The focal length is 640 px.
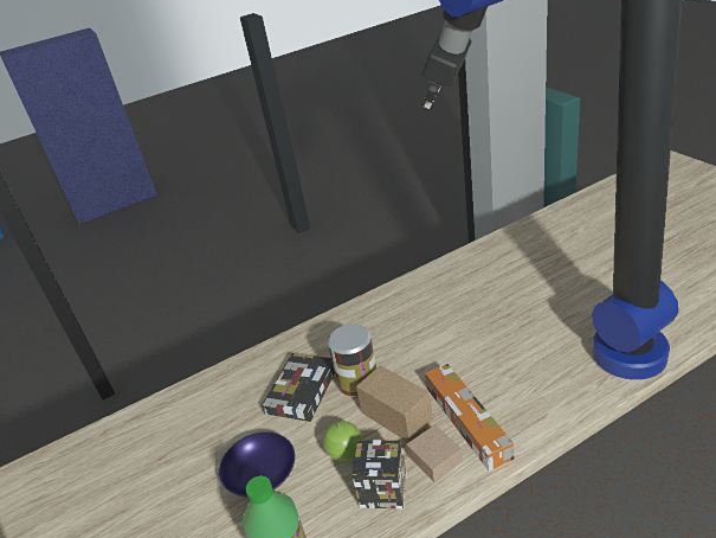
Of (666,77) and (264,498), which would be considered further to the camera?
(666,77)

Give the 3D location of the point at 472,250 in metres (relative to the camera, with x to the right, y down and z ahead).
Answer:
(0.256, -0.041, 1.427)

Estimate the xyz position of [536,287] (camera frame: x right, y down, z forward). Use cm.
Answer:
(36.0, 3.7, 128.9)

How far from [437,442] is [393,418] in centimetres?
8.0

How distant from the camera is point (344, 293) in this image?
252.7cm

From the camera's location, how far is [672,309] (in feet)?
3.354

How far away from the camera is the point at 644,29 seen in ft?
2.562

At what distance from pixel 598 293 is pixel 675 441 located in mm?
773

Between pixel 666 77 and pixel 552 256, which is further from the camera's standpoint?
pixel 552 256

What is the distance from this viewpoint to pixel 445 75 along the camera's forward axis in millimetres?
1127

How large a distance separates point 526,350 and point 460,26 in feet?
1.871

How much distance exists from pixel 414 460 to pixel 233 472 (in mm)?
287

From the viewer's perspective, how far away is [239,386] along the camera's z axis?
1185 millimetres

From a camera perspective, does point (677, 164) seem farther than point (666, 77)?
Yes

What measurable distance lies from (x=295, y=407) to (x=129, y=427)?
30.9 cm

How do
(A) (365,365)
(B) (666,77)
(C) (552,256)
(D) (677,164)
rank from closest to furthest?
(B) (666,77) < (A) (365,365) < (C) (552,256) < (D) (677,164)

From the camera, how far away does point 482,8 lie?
104.1cm

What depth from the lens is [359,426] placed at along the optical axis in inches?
41.95

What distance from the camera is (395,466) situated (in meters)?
0.895

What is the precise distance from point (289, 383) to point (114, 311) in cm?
177.2

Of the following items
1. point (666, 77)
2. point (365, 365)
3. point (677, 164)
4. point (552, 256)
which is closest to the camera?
point (666, 77)

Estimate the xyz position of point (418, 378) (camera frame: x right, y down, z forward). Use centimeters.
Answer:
(10.7, 19.4, 113.3)

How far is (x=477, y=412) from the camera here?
999 mm
